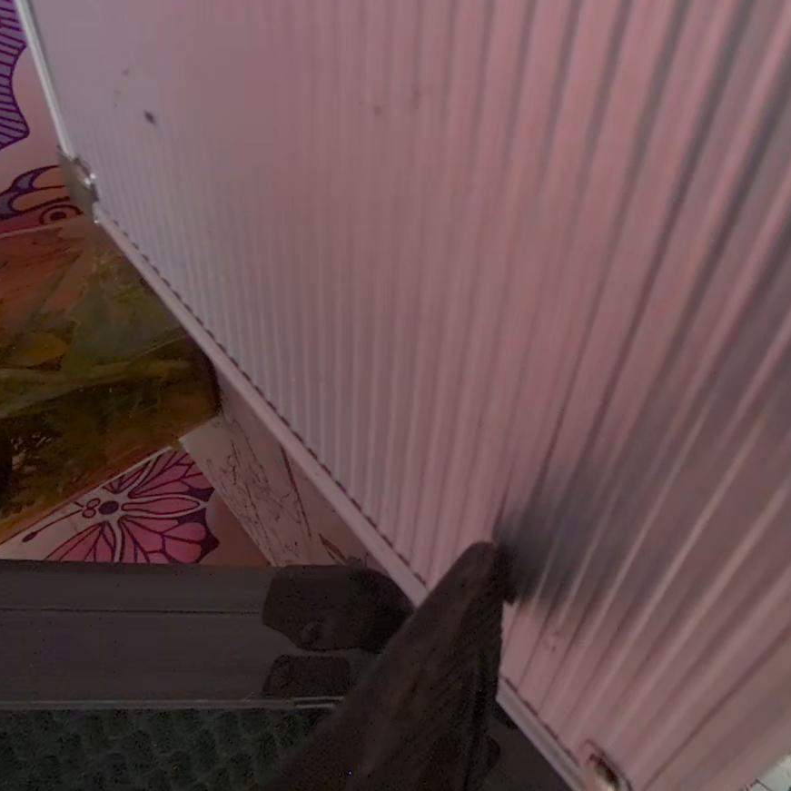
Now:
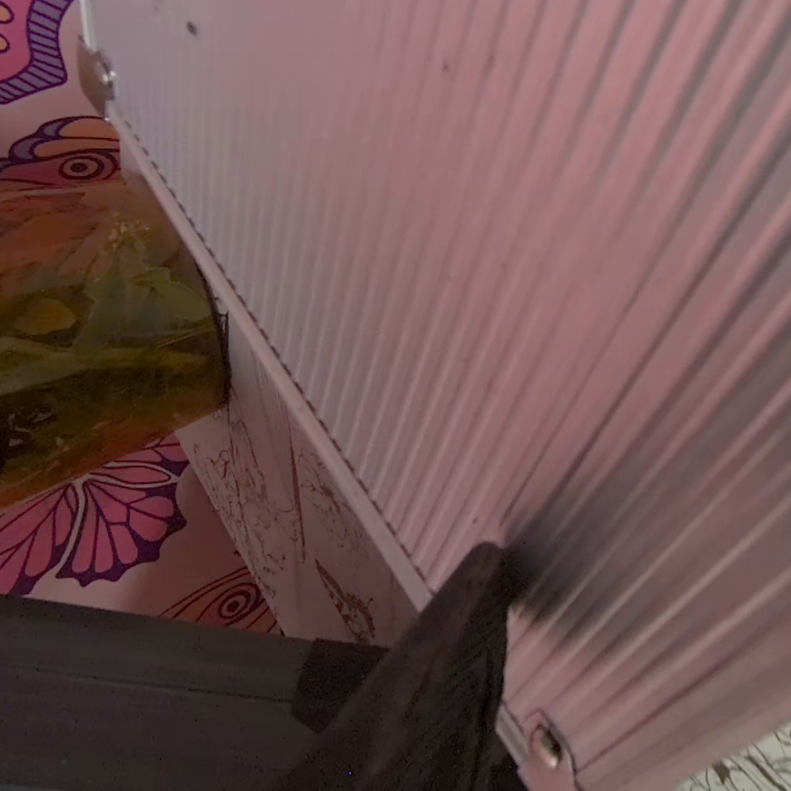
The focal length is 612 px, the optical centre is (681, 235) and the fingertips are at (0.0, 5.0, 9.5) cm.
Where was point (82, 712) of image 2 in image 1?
[75, 640]
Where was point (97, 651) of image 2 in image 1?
[83, 590]
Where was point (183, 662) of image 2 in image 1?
[160, 592]
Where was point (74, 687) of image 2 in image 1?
[67, 621]
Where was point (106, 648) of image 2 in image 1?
[91, 588]
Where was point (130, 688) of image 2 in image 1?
[117, 617]
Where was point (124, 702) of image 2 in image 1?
[113, 628]
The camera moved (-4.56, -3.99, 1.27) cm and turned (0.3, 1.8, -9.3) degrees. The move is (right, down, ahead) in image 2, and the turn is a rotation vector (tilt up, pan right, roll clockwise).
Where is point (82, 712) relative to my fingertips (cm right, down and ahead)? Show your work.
Match in image 1: (75, 640)
Lens distortion: small
With the camera's turn undone = (75, 640) rotated by (-0.3, -1.8, 9.3) degrees = (-27, 550)
Parallax in y = 550 - 712 = -162 px
Pixels from centre = 550 - 235 = 315 px
Depth = (focal length * move down - pixels from centre * move ahead) / parallax = (612 * (-3.99) - 315 * 1.27) / (-162) = (-2441.88 - 400.05) / (-162) = -2841.93 / (-162) = 17.5 cm
Right of the camera: about -17.2 cm
Down from the camera: about 12.9 cm
Offset = (right, down, depth) - fingertips = (-17.2, 12.9, 17.5) - (0.0, 5.0, 9.5) = (-17.2, 7.9, 8.0) cm
Would the fingertips close on that exact spot? no
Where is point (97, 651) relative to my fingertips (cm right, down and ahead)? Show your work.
Match in image 1: (83, 590)
Lens distortion: small
With the camera's turn undone = (83, 590) rotated by (-0.3, -1.8, 9.3) degrees = (-10, 500)
Parallax in y = 500 - 651 = -151 px
Pixels from centre = 500 - 235 = 265 px
Depth = (focal length * move down - pixels from centre * move ahead) / parallax = (612 * (-3.99) - 265 * 1.27) / (-151) = (-2441.88 - 336.55) / (-151) = -2778.43 / (-151) = 18.4 cm
Right of the camera: about -17.6 cm
Down from the camera: about 11.8 cm
Offset = (right, down, depth) - fingertips = (-17.6, 11.8, 18.4) - (0.0, 5.0, 9.5) = (-17.6, 6.8, 8.9) cm
Would the fingertips close on that exact spot? no
